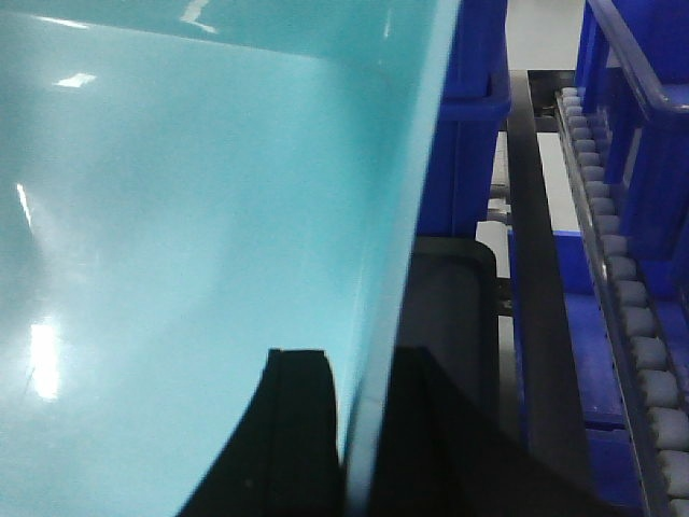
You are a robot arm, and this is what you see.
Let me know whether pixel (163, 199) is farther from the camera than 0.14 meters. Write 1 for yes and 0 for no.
1
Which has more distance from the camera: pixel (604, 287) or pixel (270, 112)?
Pixel (604, 287).
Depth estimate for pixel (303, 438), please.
~0.083 meters.
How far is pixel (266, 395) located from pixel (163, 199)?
~0.128 meters.
